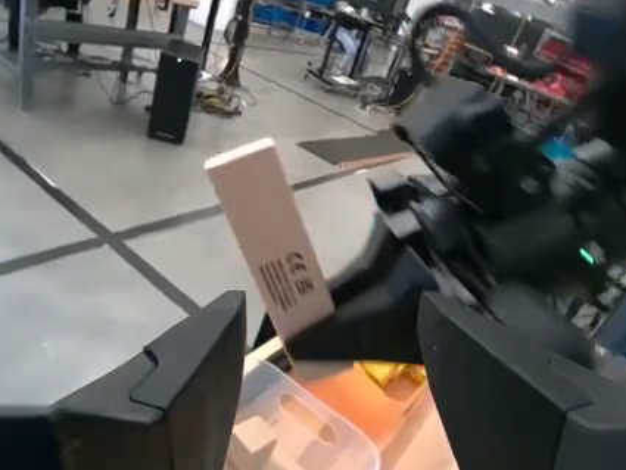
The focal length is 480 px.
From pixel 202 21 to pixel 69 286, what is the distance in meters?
3.258

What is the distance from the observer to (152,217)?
2298mm

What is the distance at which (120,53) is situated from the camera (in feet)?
11.760

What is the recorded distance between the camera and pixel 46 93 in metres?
3.195

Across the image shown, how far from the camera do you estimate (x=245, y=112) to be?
426.2 cm

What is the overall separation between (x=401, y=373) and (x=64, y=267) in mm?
1617

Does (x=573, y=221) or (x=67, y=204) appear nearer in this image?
(x=573, y=221)

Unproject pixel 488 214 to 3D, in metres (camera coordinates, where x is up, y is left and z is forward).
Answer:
(0.010, -0.080, 0.222)

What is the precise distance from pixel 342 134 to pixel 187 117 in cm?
190.0

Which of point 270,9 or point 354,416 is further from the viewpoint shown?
point 270,9

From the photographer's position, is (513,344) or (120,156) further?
(120,156)

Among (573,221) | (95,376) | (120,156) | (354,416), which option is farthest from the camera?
(120,156)

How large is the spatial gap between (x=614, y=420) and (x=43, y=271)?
196.3 centimetres

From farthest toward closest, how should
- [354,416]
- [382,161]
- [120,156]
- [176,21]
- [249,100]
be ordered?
1. [249,100]
2. [382,161]
3. [176,21]
4. [120,156]
5. [354,416]

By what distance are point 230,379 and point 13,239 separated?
2094mm

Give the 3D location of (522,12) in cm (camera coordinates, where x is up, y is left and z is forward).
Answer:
(223.3, -209.5, 481.0)

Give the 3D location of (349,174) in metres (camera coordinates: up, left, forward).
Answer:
(0.468, -0.281, 3.712)

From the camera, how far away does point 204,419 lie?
0.068m

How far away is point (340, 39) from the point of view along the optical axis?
5.508m

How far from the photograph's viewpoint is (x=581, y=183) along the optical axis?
21.0 cm

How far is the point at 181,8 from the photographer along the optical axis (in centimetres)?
362.8

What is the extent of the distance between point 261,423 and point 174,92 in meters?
2.981

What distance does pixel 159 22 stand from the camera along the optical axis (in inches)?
144.30
